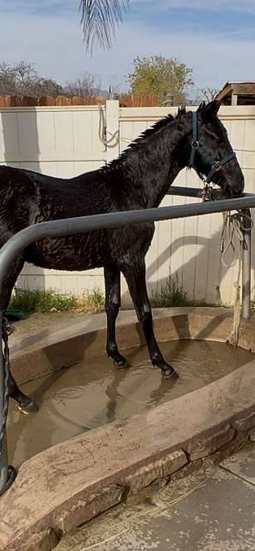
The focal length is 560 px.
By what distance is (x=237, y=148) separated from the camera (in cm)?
583

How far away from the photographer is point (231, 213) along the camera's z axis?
4476 millimetres

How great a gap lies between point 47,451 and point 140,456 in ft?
1.39

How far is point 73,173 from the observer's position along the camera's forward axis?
5985mm

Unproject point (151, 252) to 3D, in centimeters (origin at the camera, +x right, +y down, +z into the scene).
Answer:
(25, -24, 609)

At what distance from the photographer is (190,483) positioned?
263 centimetres

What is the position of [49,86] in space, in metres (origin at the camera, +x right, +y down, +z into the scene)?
(-3.41, -8.13, 25.23)

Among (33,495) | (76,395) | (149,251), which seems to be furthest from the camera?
(149,251)

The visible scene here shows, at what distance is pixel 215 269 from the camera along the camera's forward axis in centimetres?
605

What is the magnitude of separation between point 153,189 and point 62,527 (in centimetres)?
238

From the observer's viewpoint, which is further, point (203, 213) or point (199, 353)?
point (199, 353)

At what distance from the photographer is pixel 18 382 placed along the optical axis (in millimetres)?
3971

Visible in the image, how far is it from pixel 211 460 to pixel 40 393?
1465 millimetres

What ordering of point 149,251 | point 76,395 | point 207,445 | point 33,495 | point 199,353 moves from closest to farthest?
1. point 33,495
2. point 207,445
3. point 76,395
4. point 199,353
5. point 149,251

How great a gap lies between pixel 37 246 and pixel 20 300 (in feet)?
8.48

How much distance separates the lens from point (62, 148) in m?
5.89

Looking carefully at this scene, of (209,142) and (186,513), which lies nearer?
(186,513)

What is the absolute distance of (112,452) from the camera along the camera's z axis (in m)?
2.51

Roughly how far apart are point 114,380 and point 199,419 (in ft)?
4.29

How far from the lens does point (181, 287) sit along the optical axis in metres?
6.10

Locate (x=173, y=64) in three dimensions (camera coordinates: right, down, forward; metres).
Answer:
(2.71, -12.51, 35.09)

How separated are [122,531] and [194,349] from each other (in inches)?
98.5

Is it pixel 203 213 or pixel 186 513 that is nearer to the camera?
pixel 186 513
